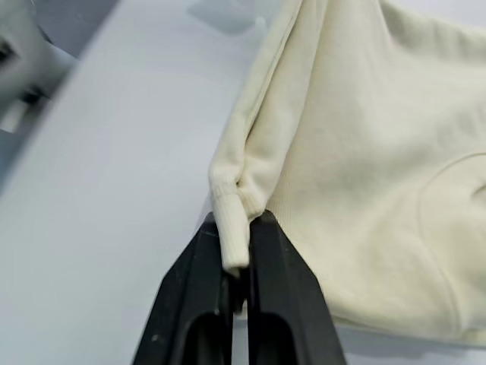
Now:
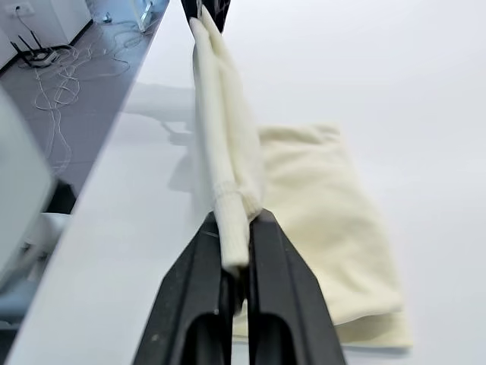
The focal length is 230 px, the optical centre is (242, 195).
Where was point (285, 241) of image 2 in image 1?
on the gripper
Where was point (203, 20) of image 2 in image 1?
out of view
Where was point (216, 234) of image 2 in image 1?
on the gripper
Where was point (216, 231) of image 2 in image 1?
on the gripper
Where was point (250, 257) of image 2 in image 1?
on the gripper
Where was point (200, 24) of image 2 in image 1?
out of view
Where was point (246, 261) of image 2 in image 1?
on the gripper
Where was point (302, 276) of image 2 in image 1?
on the gripper
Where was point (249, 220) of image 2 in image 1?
on the gripper
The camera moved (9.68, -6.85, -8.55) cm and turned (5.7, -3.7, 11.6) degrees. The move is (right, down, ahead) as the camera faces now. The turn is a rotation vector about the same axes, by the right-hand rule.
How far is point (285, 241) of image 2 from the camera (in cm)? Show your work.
In image 1: it moves with the camera, so can't triangulate
Estimated depth: about 6.8 cm
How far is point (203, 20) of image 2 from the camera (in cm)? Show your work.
In image 1: out of view, so can't triangulate
Estimated depth: about 13.9 cm
